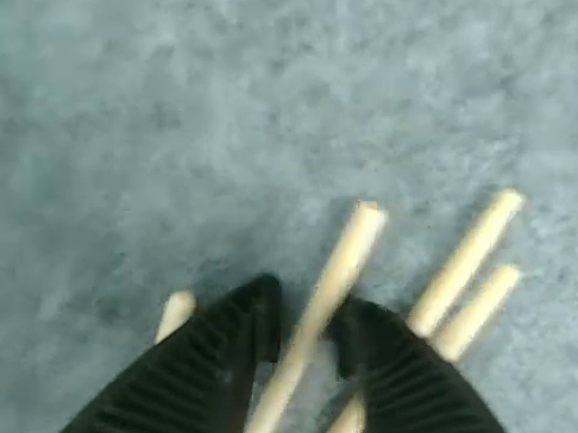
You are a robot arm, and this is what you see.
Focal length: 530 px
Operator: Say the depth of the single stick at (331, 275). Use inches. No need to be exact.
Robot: 4 inches
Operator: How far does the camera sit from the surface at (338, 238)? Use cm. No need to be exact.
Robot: 11 centimetres
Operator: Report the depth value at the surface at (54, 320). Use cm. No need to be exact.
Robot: 12 centimetres
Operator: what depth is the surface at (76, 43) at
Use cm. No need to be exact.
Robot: 9 centimetres
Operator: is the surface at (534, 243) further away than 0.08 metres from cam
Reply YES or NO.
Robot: YES
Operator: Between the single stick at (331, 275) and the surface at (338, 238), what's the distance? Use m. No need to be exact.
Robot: 0.01 metres
